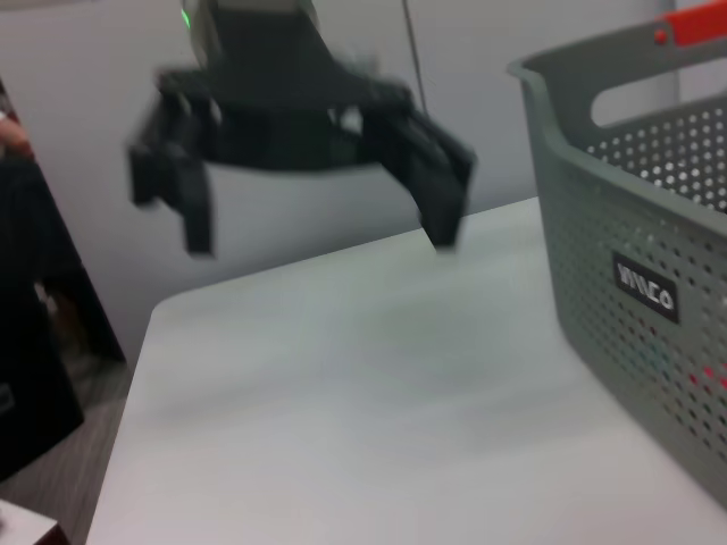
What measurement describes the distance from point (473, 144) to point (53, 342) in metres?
0.471

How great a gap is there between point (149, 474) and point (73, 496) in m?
1.328

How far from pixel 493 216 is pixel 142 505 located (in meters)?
0.444

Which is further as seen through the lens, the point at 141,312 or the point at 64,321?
the point at 64,321

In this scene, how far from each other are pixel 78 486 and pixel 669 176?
5.111 feet

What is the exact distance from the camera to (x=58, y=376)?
705 millimetres

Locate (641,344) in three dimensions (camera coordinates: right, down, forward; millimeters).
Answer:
(140, 35, 358)

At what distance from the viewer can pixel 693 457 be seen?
13.52 inches

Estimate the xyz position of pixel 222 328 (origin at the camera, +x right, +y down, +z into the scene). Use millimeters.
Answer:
(-135, 48, 628)

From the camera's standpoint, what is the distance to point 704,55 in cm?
48.3

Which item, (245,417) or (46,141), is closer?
(245,417)

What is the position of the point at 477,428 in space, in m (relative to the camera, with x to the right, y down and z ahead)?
(0.066, 0.095, 0.428)

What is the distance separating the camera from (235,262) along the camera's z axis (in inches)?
29.30

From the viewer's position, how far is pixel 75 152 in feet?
2.215

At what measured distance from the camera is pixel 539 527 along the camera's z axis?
35.2 cm

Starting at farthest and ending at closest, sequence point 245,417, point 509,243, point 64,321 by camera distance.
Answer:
point 64,321
point 509,243
point 245,417

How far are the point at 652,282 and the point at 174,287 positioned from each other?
0.543 meters

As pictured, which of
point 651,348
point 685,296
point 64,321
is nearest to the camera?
point 685,296

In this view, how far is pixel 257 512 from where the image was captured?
40.6cm

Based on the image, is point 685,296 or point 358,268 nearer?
point 685,296

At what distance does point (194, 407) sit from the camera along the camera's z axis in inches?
20.55

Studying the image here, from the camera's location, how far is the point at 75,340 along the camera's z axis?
228.2 cm

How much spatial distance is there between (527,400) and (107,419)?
166.5 cm
